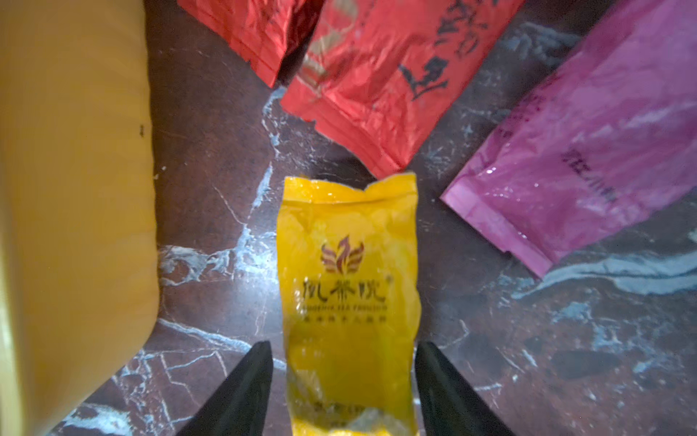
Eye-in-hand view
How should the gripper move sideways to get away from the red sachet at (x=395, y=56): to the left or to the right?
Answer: Left.
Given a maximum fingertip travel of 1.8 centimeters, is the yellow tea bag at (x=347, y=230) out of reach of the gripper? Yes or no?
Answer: Yes.
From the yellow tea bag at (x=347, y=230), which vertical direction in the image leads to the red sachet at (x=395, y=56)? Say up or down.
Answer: Up.
